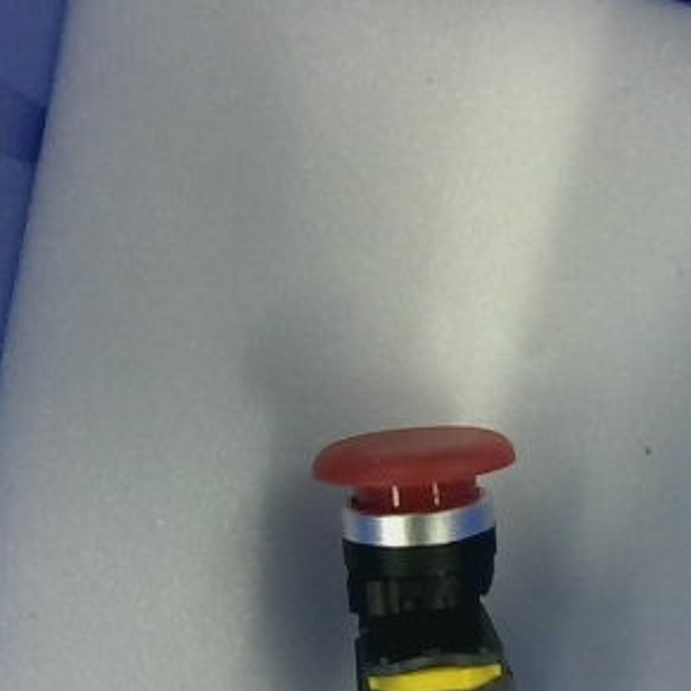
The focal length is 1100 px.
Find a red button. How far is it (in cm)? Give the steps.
Location: (400, 468)
Edge pixels: (317, 476), (509, 464)
Apparent size = sqrt((509 - 317)^2 + (476 - 464)^2) = 192 px
True size: about 3.7 cm
Distance from the camera = focal length * true size / apparent size = 1100 * 3.7 / 192 = 21.2 cm
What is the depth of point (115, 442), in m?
0.235
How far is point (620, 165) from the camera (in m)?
0.241
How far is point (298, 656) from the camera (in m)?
0.244
